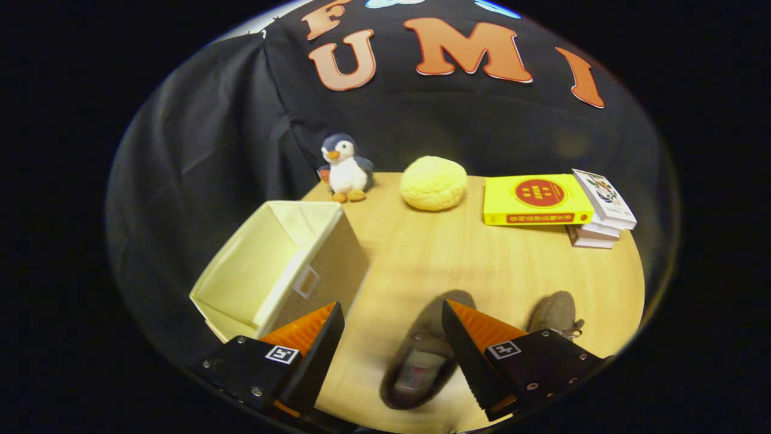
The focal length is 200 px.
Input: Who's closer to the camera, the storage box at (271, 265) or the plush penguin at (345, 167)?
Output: the storage box
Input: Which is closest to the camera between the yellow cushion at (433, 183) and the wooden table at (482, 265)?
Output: the wooden table
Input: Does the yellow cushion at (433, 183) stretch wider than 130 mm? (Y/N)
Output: Y
